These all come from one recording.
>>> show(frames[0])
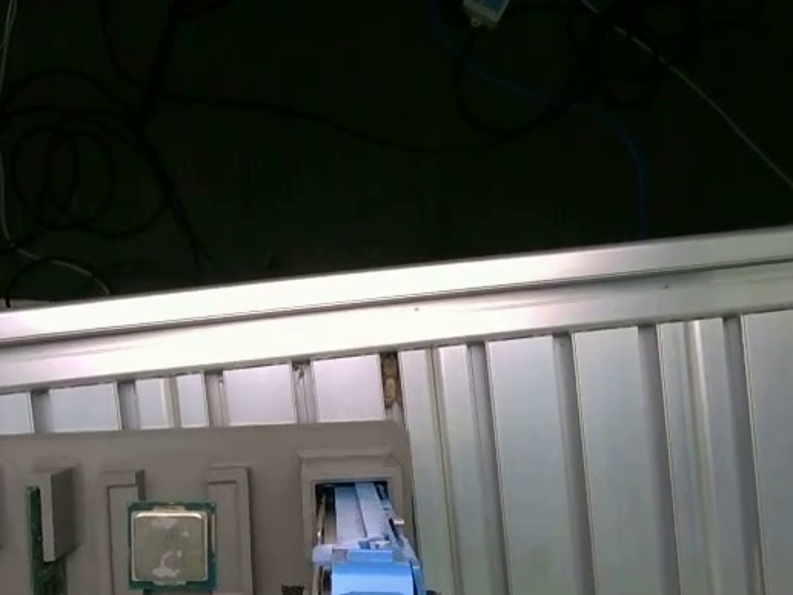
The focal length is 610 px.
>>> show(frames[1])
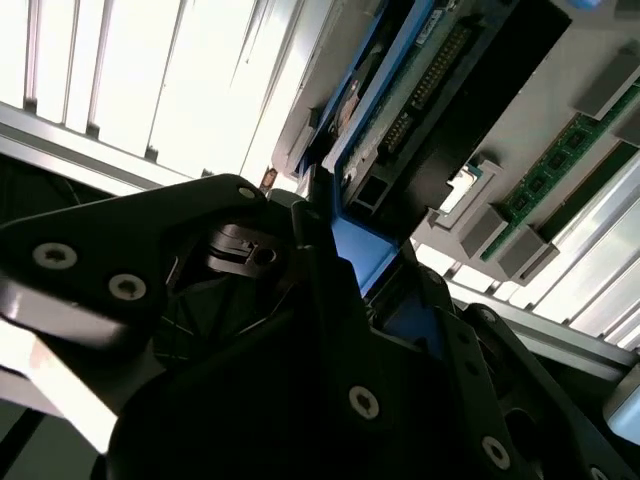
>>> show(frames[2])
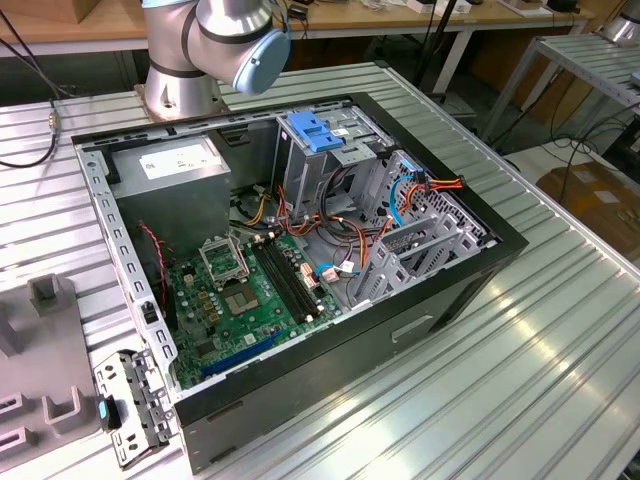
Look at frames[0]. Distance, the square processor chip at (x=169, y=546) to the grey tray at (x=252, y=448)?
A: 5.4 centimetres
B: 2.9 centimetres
A
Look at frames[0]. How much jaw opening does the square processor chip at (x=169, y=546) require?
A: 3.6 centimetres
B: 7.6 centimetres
A
